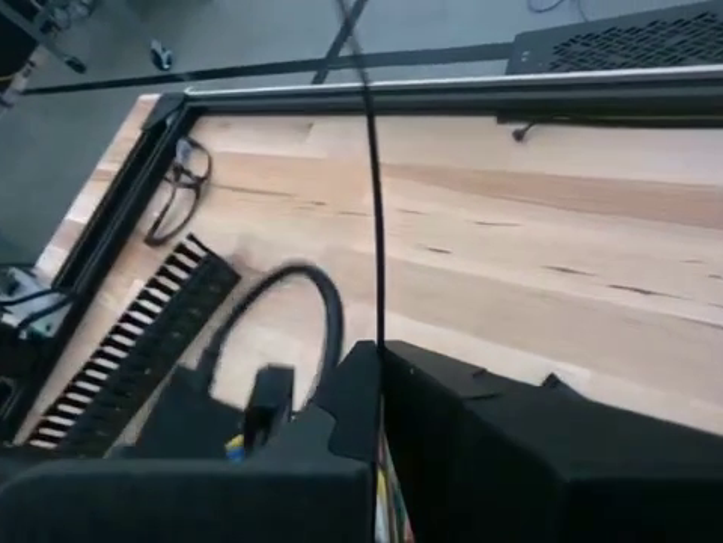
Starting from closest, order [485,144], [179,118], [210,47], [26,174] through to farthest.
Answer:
[485,144]
[179,118]
[210,47]
[26,174]

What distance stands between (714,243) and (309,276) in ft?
0.924

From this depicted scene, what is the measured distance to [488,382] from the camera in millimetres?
71

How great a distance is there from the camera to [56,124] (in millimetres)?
3130

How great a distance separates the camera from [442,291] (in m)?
0.359

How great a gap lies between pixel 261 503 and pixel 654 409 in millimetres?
293

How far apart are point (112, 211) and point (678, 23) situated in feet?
2.590

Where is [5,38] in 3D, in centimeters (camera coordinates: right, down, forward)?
(-274.8, -179.7, 357.2)

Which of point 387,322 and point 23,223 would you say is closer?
point 387,322

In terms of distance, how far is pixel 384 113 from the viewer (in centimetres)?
46.7

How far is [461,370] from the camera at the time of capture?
0.261 ft

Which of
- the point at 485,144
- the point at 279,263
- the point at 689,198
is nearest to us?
the point at 689,198

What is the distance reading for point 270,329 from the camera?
41.7cm

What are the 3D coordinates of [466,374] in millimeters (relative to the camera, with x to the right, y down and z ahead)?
(16, 16, 76)

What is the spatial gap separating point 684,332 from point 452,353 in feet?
0.430

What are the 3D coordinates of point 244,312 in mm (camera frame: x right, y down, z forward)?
(-107, 38, 440)

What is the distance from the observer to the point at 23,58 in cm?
370.7

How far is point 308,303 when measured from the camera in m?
0.410

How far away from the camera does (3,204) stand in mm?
2940

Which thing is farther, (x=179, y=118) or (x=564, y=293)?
(x=179, y=118)

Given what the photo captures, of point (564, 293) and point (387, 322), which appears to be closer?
point (564, 293)

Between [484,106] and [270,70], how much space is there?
79.08 inches

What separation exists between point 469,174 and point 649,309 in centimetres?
16.4
